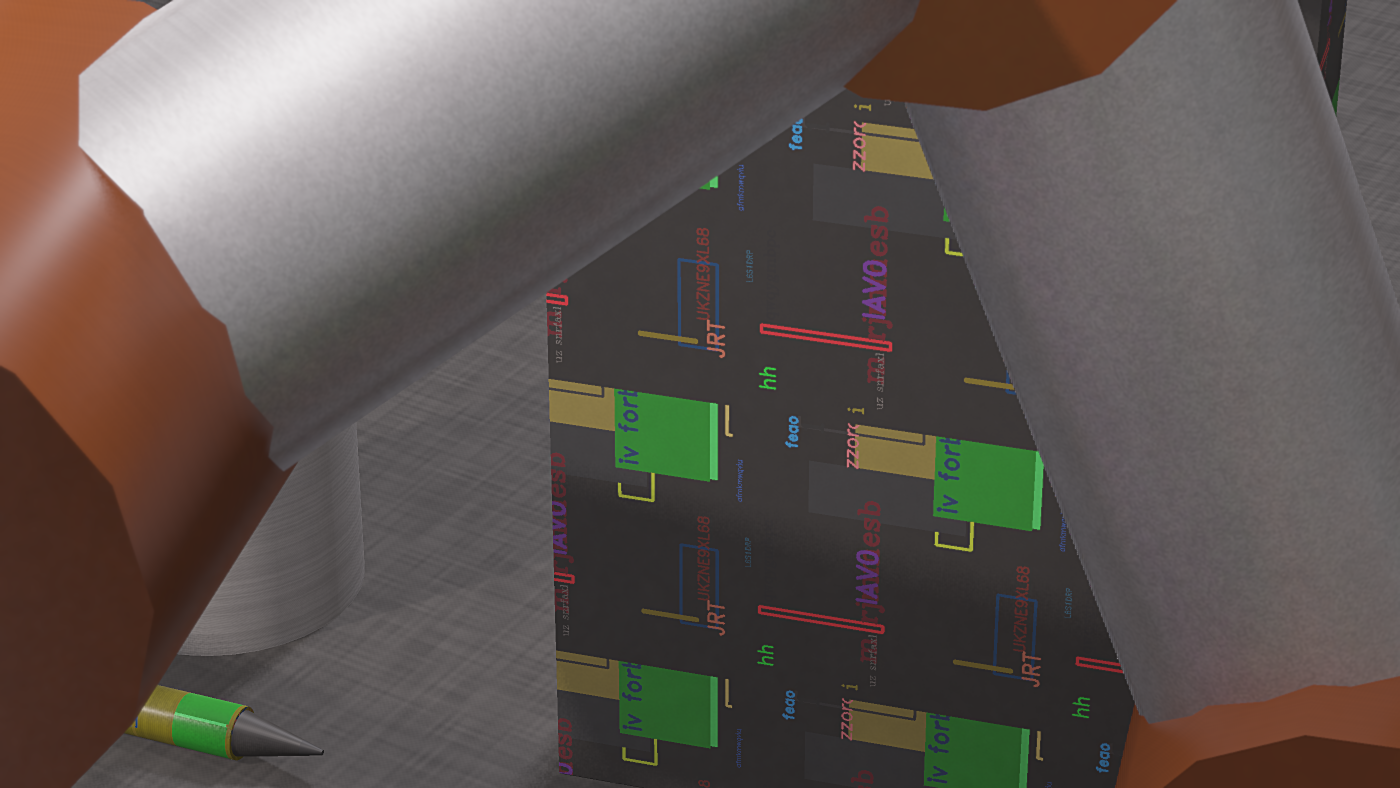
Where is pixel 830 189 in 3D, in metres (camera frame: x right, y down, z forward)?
(0.032, -0.050, 0.901)

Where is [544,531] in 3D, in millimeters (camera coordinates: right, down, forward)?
(-47, 42, 1124)

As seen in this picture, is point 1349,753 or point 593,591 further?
point 593,591

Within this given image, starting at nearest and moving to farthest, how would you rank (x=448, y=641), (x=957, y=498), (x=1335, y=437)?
1. (x=1335, y=437)
2. (x=957, y=498)
3. (x=448, y=641)

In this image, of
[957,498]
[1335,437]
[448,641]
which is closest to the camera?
[1335,437]

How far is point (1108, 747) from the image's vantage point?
95.9cm

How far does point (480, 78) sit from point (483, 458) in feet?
1.666

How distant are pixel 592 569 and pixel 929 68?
0.972 ft

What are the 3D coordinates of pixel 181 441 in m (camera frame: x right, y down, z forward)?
(-0.088, 0.008, 0.624)

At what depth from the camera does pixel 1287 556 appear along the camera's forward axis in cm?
77.2

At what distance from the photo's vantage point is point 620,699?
99.7 centimetres

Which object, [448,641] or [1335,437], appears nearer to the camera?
[1335,437]

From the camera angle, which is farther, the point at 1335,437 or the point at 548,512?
the point at 548,512

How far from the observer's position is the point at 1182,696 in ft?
2.621

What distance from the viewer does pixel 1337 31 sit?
887 millimetres

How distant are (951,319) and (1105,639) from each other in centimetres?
9.7

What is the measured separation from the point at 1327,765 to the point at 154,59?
0.951 ft

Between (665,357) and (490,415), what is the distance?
25.2 cm

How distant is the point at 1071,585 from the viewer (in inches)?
36.91

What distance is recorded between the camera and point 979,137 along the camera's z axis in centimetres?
74.2

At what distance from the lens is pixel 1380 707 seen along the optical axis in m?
0.778

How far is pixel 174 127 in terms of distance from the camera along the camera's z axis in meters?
0.648

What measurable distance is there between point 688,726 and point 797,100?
328 millimetres
